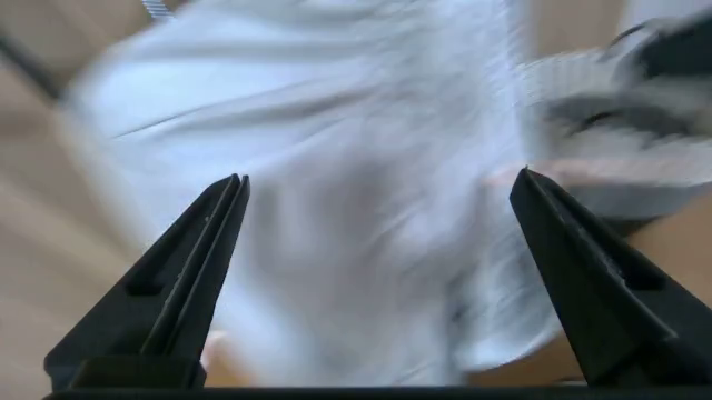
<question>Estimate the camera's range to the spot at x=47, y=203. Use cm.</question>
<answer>69.8 cm</answer>
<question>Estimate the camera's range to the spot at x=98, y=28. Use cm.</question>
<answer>60.1 cm</answer>
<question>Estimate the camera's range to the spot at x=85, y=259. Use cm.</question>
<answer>86.8 cm</answer>
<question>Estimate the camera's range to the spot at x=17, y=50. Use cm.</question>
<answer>55.3 cm</answer>
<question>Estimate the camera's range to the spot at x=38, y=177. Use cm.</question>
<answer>66.9 cm</answer>
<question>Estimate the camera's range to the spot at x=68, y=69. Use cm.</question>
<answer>60.4 cm</answer>
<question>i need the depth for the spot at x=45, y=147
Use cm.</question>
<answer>65.9 cm</answer>
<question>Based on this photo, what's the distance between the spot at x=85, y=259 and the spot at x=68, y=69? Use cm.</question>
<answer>48.0 cm</answer>
